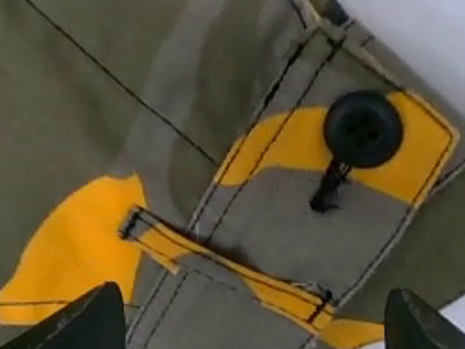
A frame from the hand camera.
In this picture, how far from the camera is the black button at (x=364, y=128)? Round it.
~18 cm
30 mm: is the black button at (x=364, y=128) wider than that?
no
